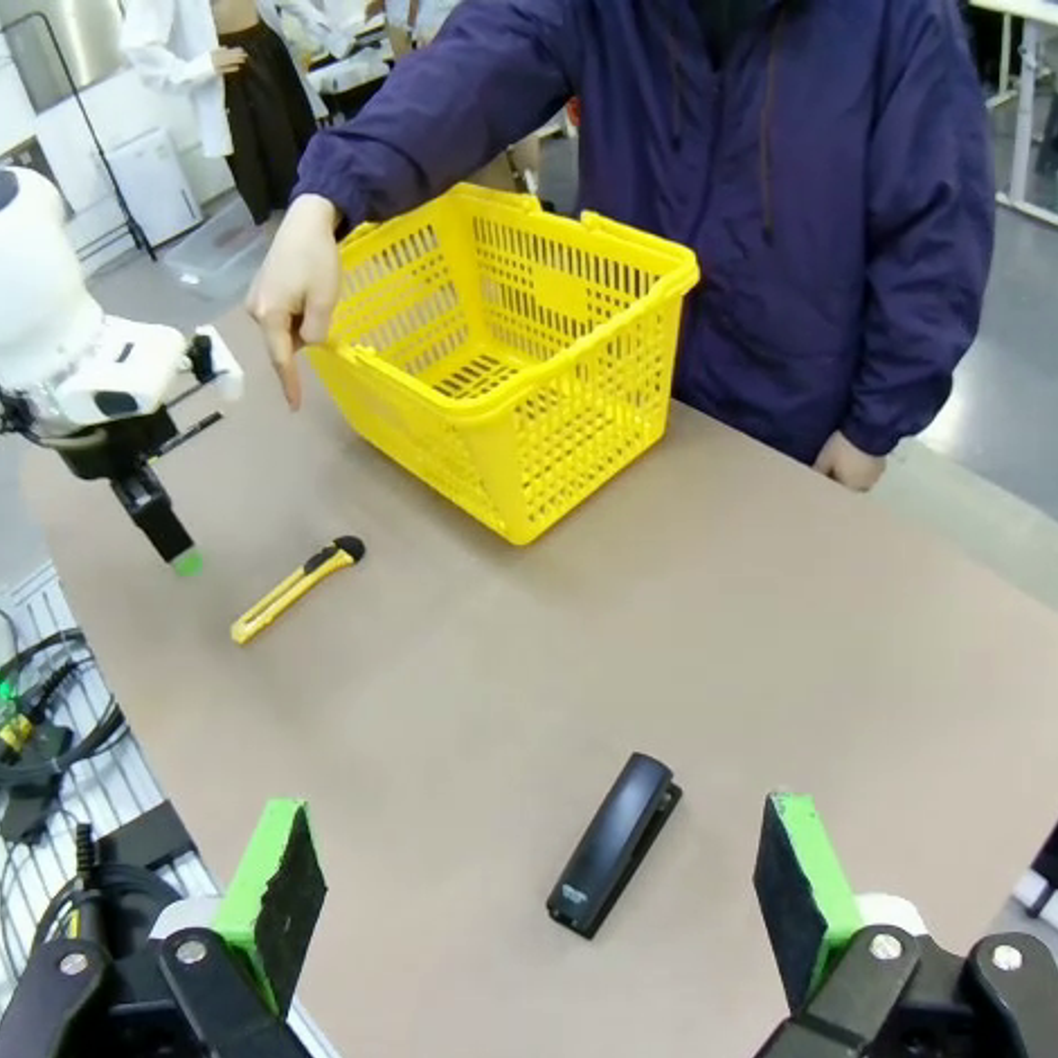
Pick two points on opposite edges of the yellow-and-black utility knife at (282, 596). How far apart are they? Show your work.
Physical size ≈ 14.5 cm
Opposite edges: (231, 634), (360, 540)
Size in pixels = √((360 − 231)² + (634 − 540)²) = 160 px
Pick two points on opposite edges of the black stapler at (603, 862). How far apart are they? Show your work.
Physical size ≈ 11.8 cm
Opposite edges: (564, 927), (663, 763)
Size in pixels = √((663 − 564)² + (927 − 763)²) = 192 px
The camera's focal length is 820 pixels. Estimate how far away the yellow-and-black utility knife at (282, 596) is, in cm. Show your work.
Depth = focal length × physical size / size in pixels = 820 × 14.5 / 160 = 74.3 cm
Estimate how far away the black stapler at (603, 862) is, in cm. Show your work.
Depth = focal length × physical size / size in pixels = 820 × 11.8 / 192 = 50.4 cm
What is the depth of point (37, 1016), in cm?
7.5
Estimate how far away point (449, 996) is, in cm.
46.7
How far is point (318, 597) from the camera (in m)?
0.714
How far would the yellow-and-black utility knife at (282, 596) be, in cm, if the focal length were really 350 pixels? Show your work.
Depth = focal length × physical size / size in pixels = 350 × 14.5 / 160 = 31.7 cm
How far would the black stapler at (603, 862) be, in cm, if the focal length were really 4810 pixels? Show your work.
Depth = focal length × physical size / size in pixels = 4810 × 11.8 / 192 = 295.6 cm
